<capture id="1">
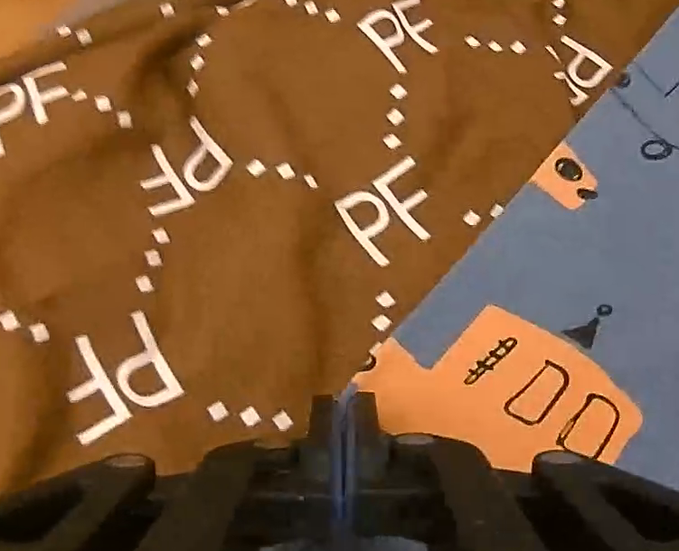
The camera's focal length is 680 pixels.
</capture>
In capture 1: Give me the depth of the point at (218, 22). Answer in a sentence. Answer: The image puts the point at (218, 22) at a depth of 22.8 centimetres.
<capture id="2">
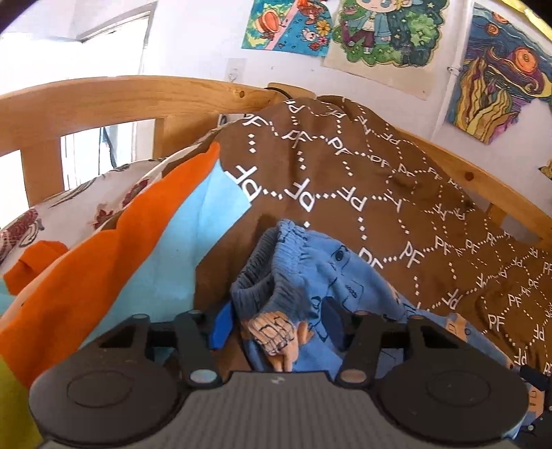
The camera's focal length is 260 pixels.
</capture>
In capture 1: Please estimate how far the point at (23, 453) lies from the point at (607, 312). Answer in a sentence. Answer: The 3D distance between the point at (23, 453) and the point at (607, 312) comes to 15.3 centimetres.
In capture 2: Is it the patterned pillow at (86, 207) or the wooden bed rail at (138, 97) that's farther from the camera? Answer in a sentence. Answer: Seen from the camera, of the patterned pillow at (86, 207) and the wooden bed rail at (138, 97) the further one is the wooden bed rail.
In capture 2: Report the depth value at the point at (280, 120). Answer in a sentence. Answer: From the lens, the point at (280, 120) is about 27.6 centimetres away.
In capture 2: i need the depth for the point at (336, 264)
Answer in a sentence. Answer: The camera sees the point at (336, 264) at a depth of 20.9 centimetres.
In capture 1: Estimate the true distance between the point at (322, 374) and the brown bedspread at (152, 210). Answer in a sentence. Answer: Measured point to point, the point at (322, 374) and the brown bedspread at (152, 210) are 7.1 centimetres apart.
